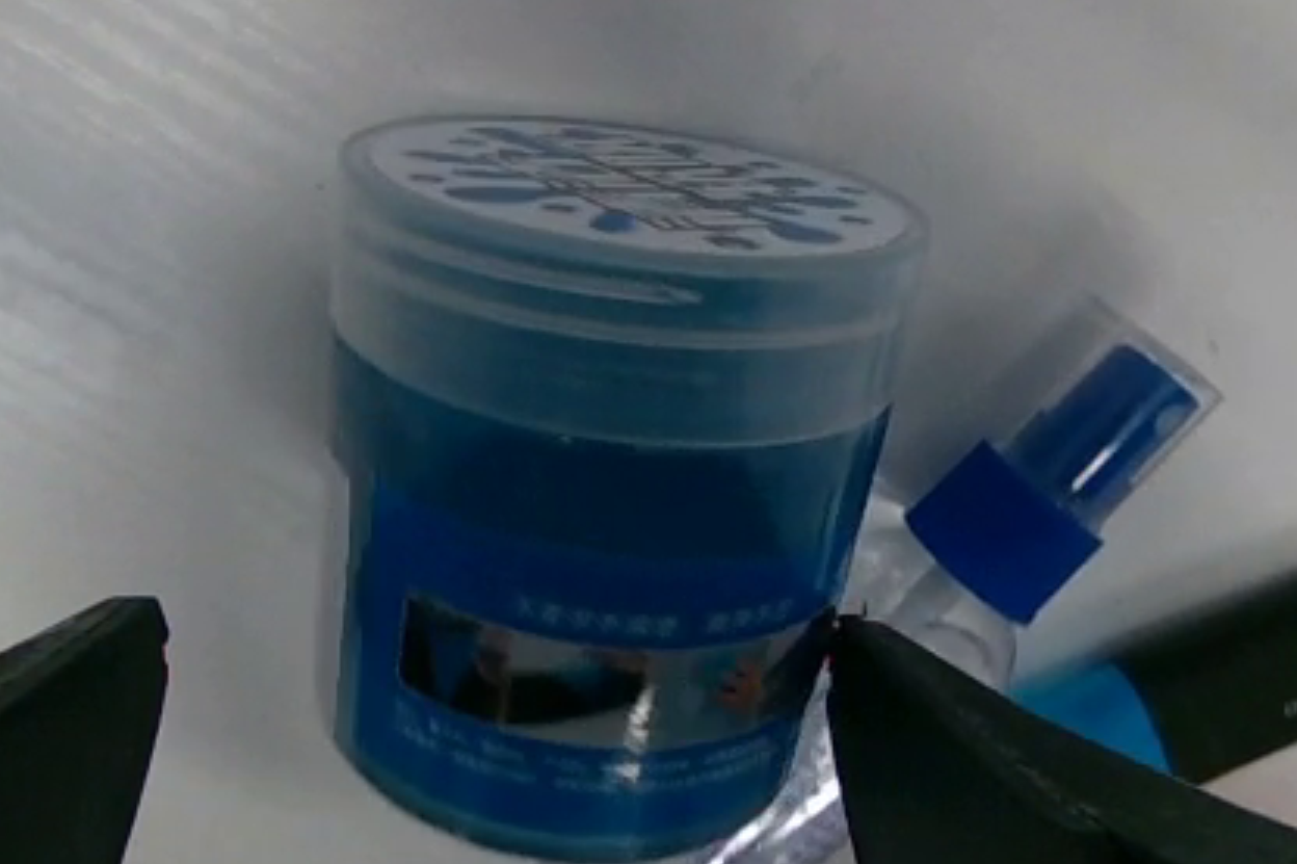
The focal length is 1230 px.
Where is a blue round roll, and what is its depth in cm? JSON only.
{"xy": [615, 522], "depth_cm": 11.8}
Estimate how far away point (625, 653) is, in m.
0.124
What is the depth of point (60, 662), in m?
0.120
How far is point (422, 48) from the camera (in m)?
0.155
